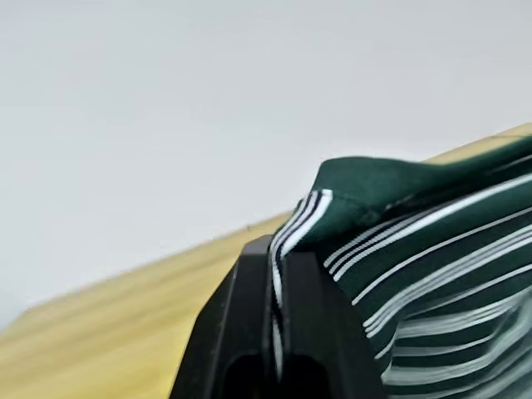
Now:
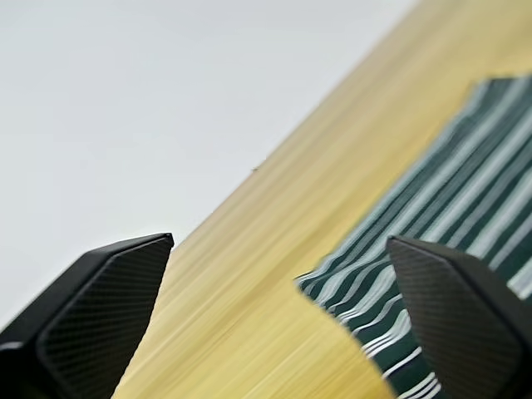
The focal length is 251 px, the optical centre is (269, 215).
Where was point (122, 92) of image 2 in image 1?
[150, 121]
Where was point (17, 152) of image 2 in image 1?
[9, 129]
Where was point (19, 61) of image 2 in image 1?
[59, 48]
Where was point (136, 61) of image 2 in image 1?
[178, 100]
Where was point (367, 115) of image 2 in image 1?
hidden
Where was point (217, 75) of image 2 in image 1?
[247, 143]
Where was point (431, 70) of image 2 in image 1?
hidden
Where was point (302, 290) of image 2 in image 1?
out of view
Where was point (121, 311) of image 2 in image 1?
on the gripper
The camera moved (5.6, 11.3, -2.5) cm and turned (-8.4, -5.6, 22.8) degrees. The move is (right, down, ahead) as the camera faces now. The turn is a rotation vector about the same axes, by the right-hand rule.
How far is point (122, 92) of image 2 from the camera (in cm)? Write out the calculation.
Same point in image 1: (150, 121)
Lens distortion: small
With the camera's turn undone = (150, 121) rotated by (8.4, 5.6, -22.8) degrees = (139, 134)
Disparity in y = 134 - 92 = 42 px
Pixels from centre = 134 - 215 = -81 px
Depth = (focal length × move down - pixels from centre × move ahead) / disparity = (251 × 11.3 - (-81) × (-2.5)) / 42 = (2836.3 - 202.5) / 42 = 2633.8 / 42 = 62.7 cm
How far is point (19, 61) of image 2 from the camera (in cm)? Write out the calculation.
Same point in image 1: (59, 48)
Lens distortion: too large to triangulate
Depth ≈ 56.0 cm
